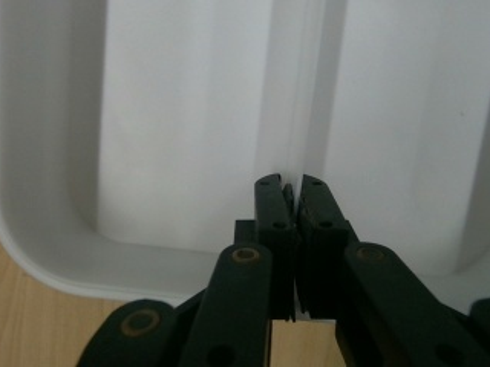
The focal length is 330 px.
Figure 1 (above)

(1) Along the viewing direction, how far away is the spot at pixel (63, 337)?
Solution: About 32.1 centimetres
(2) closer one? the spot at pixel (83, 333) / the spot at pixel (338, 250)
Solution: The spot at pixel (338, 250)
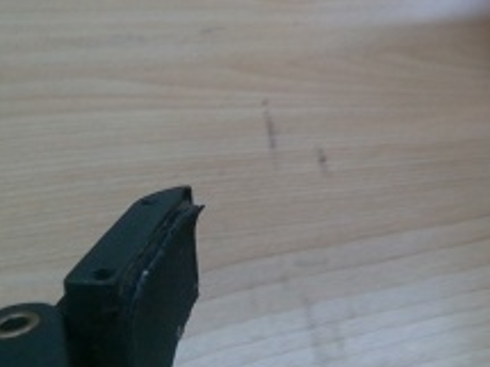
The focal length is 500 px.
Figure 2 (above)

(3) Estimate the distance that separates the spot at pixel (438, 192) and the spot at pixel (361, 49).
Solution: About 9.5 centimetres
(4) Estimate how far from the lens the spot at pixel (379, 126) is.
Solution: About 23.0 centimetres
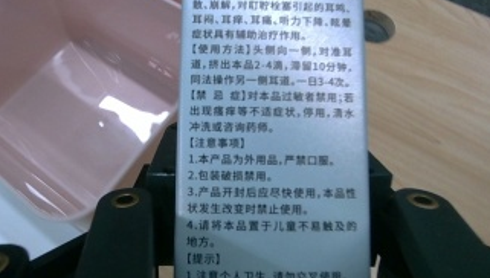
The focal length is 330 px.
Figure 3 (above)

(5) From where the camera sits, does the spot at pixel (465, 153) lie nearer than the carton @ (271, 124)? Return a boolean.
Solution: False
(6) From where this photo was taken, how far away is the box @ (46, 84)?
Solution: About 33.6 centimetres
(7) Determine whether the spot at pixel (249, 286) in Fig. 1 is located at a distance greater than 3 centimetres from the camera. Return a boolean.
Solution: True
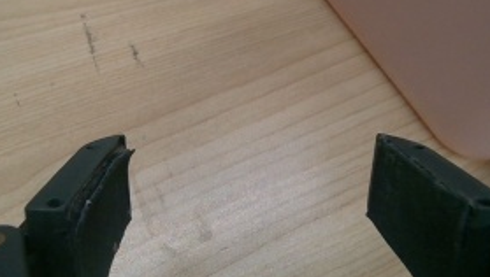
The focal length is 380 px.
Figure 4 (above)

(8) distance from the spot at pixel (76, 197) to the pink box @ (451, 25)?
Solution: About 14.6 centimetres
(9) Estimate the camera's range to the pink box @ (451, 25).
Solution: About 15.0 centimetres
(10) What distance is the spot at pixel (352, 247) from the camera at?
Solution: About 15.8 centimetres
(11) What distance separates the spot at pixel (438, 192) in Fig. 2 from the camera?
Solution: About 21.0 centimetres
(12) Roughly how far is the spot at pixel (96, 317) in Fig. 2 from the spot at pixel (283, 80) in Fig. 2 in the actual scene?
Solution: About 19.3 centimetres
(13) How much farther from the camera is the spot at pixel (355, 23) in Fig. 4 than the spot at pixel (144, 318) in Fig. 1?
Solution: 14.1 centimetres
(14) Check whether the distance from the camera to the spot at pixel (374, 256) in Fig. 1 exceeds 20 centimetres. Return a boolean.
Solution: False
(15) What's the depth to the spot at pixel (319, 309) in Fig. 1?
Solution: About 8.2 centimetres
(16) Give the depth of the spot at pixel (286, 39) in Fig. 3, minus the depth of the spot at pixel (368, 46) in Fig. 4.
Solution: -12.6 centimetres
